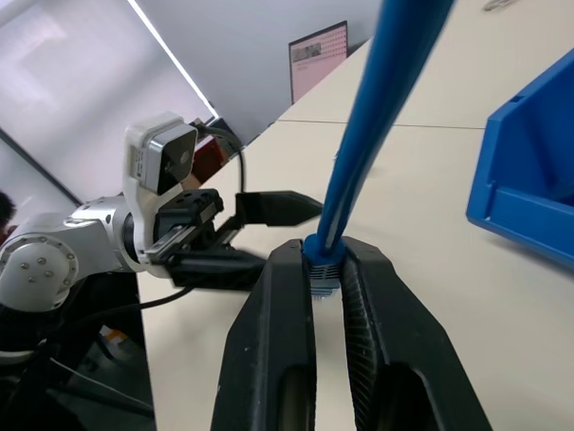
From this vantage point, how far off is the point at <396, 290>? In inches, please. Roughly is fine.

3 inches.

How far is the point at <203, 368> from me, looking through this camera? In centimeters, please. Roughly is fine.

32 centimeters.

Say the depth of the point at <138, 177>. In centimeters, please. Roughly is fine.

22 centimeters.

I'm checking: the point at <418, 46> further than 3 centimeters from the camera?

Yes.

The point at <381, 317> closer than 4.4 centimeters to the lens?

No.

